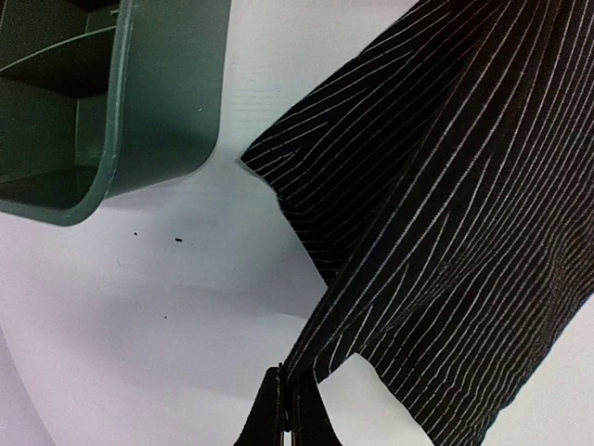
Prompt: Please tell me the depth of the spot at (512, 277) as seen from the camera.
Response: It's roughly 122mm from the lens.

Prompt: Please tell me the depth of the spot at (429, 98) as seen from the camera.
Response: It's roughly 122mm from the lens.

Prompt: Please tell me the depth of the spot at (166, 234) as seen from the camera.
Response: It's roughly 170mm from the lens.

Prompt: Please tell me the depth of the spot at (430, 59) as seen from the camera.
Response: It's roughly 119mm from the lens.

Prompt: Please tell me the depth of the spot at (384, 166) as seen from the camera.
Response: It's roughly 132mm from the lens.

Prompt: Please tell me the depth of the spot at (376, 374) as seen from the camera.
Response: It's roughly 157mm from the lens.

